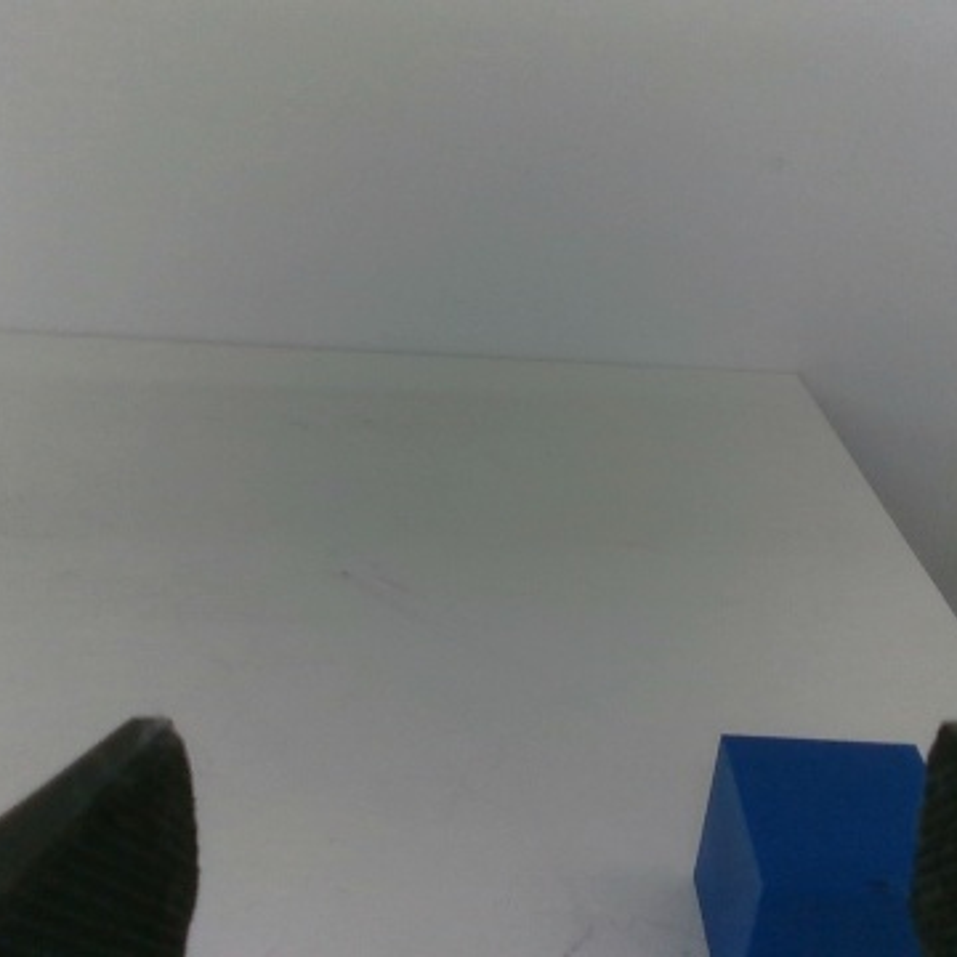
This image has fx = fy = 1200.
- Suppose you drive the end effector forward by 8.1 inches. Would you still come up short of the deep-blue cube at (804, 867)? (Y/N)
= N
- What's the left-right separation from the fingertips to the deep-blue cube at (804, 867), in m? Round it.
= 0.06 to the right
